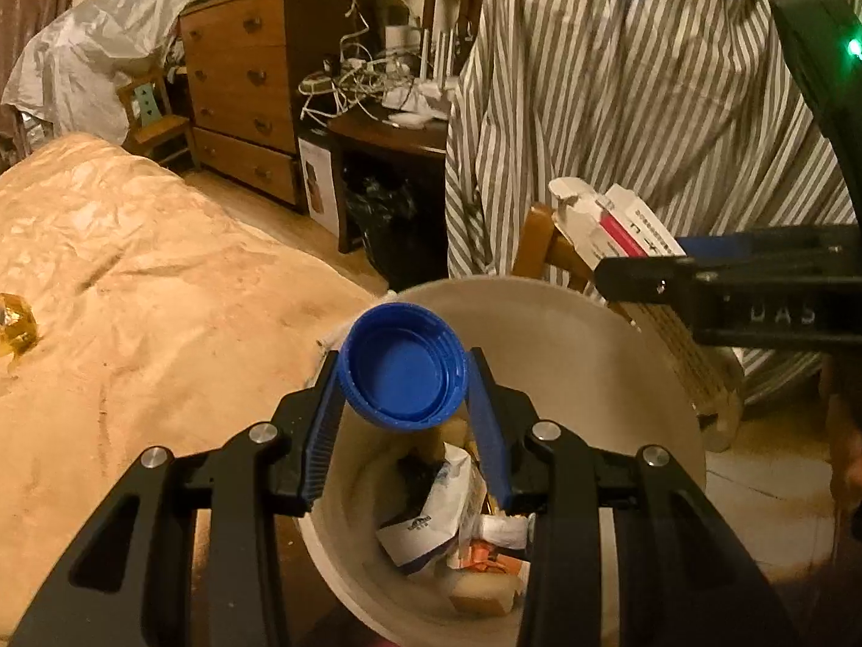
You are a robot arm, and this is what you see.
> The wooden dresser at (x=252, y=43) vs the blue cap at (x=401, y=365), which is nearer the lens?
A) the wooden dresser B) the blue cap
B) the blue cap
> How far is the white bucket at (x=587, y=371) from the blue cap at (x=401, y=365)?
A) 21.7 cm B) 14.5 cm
A) 21.7 cm
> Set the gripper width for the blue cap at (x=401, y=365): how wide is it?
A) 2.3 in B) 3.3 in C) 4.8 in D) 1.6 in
D) 1.6 in
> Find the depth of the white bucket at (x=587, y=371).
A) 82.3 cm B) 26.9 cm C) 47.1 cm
B) 26.9 cm
